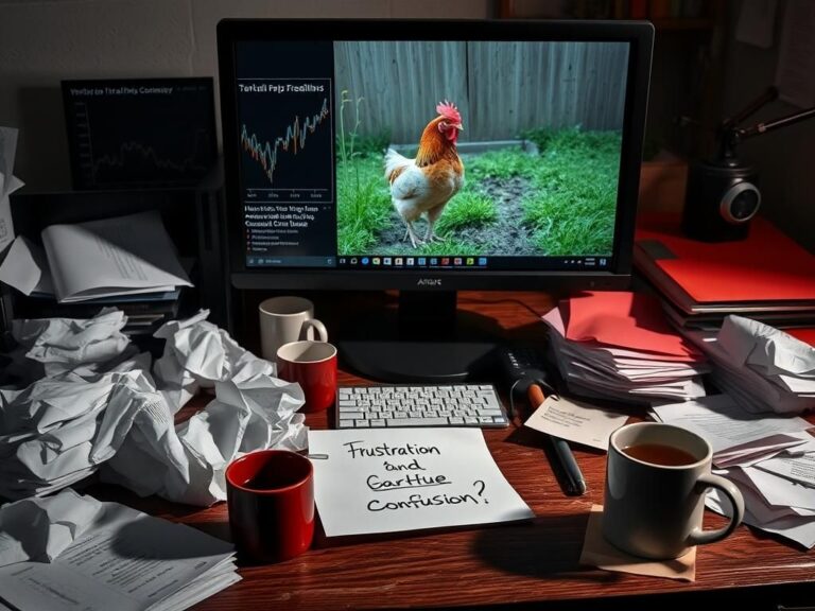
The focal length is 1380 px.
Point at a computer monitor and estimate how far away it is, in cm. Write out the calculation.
Pixel: (431, 166)
Edges: (227, 172), (638, 156)
Apparent size = √((638 - 227)² + (172 - 156)²) = 411 px
Real size ≈ 48.6 cm
Distance = focal length · real size / apparent size = 1380 · 48.6 / 411 = 163.2 cm
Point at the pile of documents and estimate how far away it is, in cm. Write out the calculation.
Pixel: (622, 349)
Edges: (543, 319), (700, 381)
Apparent size = √((700 - 543)² + (381 - 319)²) = 169 px
Real size ≈ 19.9 cm
Distance = focal length · real size / apparent size = 1380 · 19.9 / 169 = 162.5 cm
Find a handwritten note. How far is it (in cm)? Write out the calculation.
Pixel: (409, 479)
Edges: (315, 475), (510, 486)
Apparent size = √((510 - 315)² + (486 - 475)²) = 195 px
Real size ≈ 20.8 cm
Distance = focal length · real size / apparent size = 1380 · 20.8 / 195 = 147.2 cm
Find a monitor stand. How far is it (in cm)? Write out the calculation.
Pixel: (422, 342)
Edges: (340, 346), (495, 339)
Apparent size = √((495 - 340)² + (346 - 339)²) = 155 px
Real size ≈ 19.6 cm
Distance = focal length · real size / apparent size = 1380 · 19.6 / 155 = 174.5 cm
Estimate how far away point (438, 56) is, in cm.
158.7
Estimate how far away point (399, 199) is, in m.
1.640
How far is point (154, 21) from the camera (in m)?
1.868
